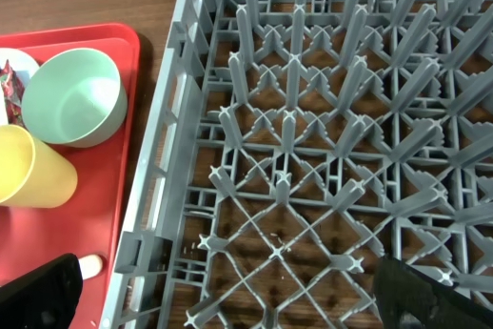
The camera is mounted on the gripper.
Along the gripper's pointing direction, the red wrapper lies ahead of the fingertips by 31.4 cm.
The TCP must translate sideways to align with the red wrapper, by 27.2 cm to the left.
The TCP must translate sideways to align with the red tray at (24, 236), by 23.1 cm to the left.
The red tray sits 34.6 cm from the camera.
